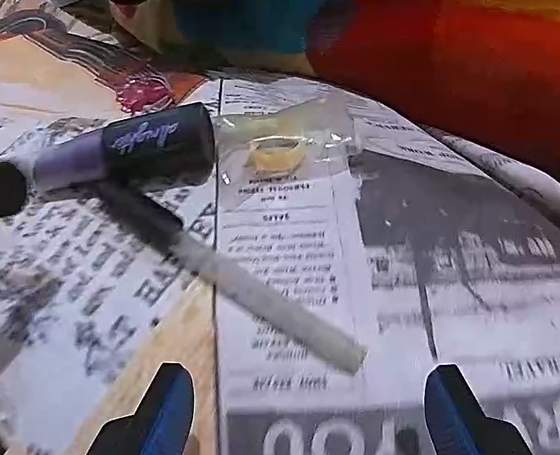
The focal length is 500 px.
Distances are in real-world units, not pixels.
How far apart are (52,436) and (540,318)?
0.171 m

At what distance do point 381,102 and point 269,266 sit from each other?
0.486ft

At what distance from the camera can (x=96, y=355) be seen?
163 millimetres

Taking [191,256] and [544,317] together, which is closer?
[544,317]

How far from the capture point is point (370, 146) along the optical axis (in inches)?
8.28

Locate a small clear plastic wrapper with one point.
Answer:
[288, 140]

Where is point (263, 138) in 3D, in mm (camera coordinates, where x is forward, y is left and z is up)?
(195, 7, 35)

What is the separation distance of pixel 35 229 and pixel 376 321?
151mm

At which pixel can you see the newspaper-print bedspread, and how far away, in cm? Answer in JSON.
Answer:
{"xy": [481, 287], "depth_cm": 15.8}

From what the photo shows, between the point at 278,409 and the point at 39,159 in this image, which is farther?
the point at 39,159

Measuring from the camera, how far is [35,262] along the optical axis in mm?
192

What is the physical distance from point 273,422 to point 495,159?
170mm

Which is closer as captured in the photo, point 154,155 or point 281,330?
point 281,330

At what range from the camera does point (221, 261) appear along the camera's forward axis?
0.584ft

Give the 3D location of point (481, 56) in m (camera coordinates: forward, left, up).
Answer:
(0.227, -0.101, 0.088)

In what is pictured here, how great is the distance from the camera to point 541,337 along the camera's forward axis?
144 mm

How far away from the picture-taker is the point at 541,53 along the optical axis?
20.7cm

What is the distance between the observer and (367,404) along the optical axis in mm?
141

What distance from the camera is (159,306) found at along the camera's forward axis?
6.73 inches
